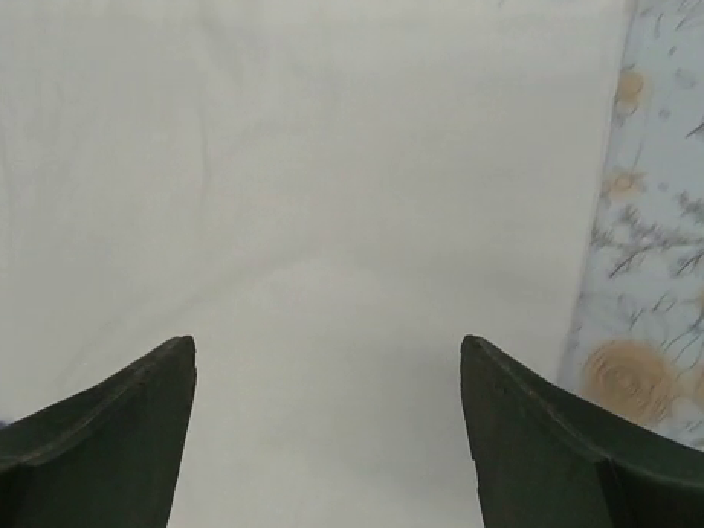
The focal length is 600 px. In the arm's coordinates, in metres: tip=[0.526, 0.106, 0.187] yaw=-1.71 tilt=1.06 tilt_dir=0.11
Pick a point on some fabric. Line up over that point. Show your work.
Fabric: at (333, 183)
Going straight down, the gripper lands at: (467, 351)
Offset right in the image ≈ -0.073 m
Offset up in the image ≈ 0.094 m
Image right, in the arm's axes = (cos(yaw), sin(yaw)) = (cos(-1.71), sin(-1.71)) = (-0.139, -0.990)
Image up, in the arm's axes = (-sin(yaw), cos(yaw)) = (0.990, -0.139)
Move = offset right × image right + offset up × image up = -0.073 × (-0.139, -0.990) + 0.094 × (0.990, -0.139) = (0.103, 0.059) m
New position = tip + move = (0.526, 0.106) + (0.103, 0.059) = (0.629, 0.165) m
Distance to move = √(0.103² + 0.059²) = 0.119 m
Already lined up (within 0.02 m)? 0.119 ≥ 0.02, so no
